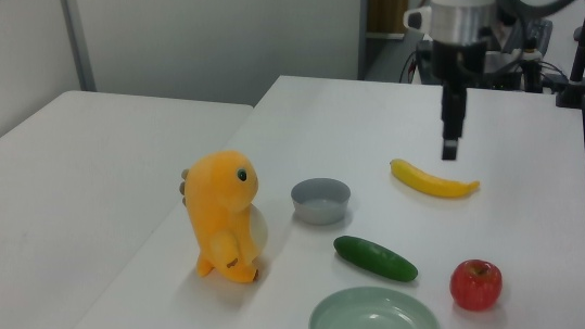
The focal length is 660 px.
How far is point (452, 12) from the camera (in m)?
0.883
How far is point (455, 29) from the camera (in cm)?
89.2
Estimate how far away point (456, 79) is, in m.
0.933
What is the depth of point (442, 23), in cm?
89.9
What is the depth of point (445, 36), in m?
0.904
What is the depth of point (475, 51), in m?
0.913
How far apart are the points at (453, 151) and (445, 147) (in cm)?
1.4
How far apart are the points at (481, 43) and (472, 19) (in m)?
0.064
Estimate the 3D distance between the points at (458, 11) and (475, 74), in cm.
9.7
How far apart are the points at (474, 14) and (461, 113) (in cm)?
13.0
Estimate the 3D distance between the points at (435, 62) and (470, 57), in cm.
4.8
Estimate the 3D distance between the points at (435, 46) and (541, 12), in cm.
18.0
